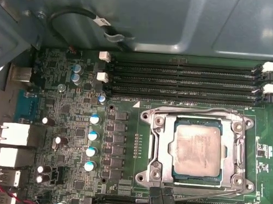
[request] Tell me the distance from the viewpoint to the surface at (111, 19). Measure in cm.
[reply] ~17.6cm
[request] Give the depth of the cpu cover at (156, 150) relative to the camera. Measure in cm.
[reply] ~18.5cm
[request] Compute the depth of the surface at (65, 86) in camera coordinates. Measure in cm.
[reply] ~21.0cm
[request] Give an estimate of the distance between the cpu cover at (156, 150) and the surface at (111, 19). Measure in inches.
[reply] ~4.5in
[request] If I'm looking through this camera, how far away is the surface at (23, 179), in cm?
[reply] ~18.2cm
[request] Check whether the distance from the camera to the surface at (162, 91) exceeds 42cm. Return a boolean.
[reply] False
